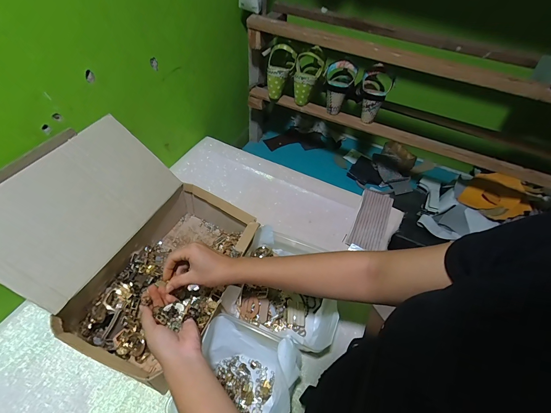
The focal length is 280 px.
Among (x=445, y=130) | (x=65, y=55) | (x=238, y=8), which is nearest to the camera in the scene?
(x=65, y=55)

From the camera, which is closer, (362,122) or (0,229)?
(0,229)

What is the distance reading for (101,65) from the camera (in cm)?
50.3

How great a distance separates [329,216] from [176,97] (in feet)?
1.629

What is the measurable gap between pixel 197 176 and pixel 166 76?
0.255m

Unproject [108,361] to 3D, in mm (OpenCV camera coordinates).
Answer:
(-235, 219, 395)

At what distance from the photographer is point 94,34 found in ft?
1.584

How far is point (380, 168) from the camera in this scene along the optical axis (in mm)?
1023

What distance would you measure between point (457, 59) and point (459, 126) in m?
0.225

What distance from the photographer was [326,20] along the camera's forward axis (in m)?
0.816

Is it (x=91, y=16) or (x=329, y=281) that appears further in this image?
(x=91, y=16)

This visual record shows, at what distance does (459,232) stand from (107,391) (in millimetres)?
957

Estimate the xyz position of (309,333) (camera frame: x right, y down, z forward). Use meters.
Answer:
(0.065, 0.242, 0.533)

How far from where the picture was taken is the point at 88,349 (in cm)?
40.1

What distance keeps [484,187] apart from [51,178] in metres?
1.114

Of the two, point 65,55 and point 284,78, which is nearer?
point 65,55

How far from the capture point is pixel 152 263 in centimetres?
57.7

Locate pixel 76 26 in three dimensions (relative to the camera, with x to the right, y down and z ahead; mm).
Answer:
(-316, -287, 445)

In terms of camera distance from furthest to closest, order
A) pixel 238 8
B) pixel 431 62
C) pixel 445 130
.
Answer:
1. pixel 445 130
2. pixel 238 8
3. pixel 431 62

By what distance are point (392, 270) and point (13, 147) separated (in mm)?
568

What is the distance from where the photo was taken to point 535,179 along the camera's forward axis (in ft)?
2.362

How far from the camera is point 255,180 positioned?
779 mm

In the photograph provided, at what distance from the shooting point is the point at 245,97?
1.023 meters
